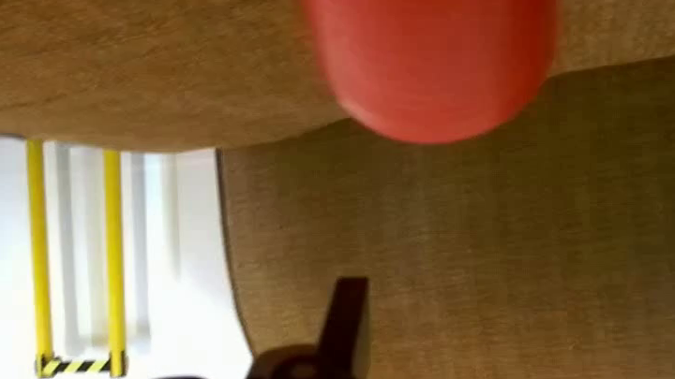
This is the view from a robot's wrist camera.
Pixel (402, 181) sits 0.52 m from the camera.
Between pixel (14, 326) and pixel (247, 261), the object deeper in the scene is pixel (14, 326).
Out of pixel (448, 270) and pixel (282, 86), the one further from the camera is pixel (448, 270).
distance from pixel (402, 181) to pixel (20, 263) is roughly 2.91 m
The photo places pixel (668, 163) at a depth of 0.46 m.
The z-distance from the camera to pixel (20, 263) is 3.07 m.
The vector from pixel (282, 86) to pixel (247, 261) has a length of 0.23 m.
